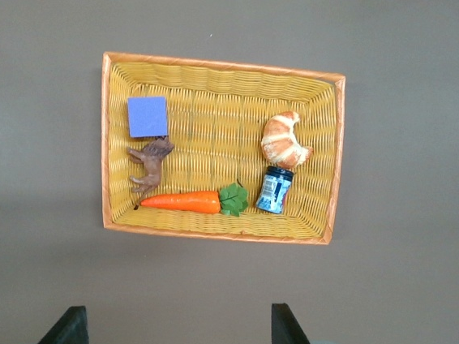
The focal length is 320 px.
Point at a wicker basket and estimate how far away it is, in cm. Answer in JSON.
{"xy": [221, 104], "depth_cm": 56.1}
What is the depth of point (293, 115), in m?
0.539
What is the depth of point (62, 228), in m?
0.581
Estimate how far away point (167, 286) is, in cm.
60.2
